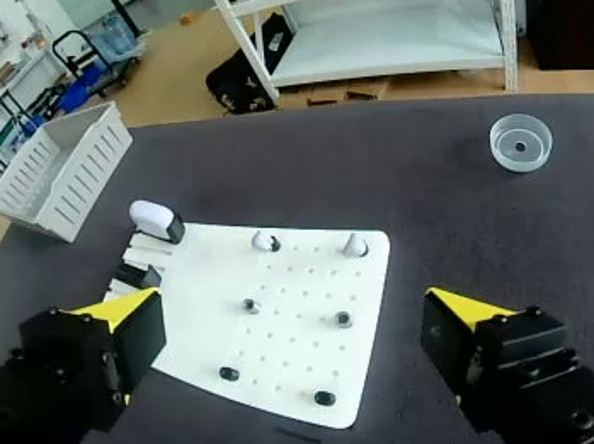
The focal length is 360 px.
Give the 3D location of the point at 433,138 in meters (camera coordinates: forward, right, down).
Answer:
(0.330, 0.134, -0.079)

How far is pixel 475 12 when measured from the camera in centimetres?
134.2

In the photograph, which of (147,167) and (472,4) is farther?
(472,4)

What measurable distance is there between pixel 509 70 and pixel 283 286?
4.509 ft

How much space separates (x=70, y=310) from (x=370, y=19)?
5.964 feet

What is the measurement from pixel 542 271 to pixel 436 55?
4.376 feet

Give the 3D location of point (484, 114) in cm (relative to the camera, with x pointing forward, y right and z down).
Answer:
(32.1, 19.2, -10.4)

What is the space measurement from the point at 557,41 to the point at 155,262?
1.609 meters

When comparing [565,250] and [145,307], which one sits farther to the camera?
[565,250]

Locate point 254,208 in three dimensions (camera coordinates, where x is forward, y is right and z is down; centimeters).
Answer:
(37.1, -4.4, -1.4)

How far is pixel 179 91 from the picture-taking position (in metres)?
2.361

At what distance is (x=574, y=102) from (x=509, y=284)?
0.219 m

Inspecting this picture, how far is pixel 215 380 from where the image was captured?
274mm

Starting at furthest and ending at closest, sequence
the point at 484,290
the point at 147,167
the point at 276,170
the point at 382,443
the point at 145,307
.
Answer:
1. the point at 147,167
2. the point at 276,170
3. the point at 484,290
4. the point at 382,443
5. the point at 145,307

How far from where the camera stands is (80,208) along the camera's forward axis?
0.491m

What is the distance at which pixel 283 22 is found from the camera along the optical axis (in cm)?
183.1

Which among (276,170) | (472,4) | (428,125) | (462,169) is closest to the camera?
(462,169)

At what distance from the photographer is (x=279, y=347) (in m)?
0.271

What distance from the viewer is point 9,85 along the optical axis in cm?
308.5

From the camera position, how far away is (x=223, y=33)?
269.7cm

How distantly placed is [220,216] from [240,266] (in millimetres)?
76

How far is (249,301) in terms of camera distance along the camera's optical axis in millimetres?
290

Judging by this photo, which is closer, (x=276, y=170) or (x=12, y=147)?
(x=276, y=170)
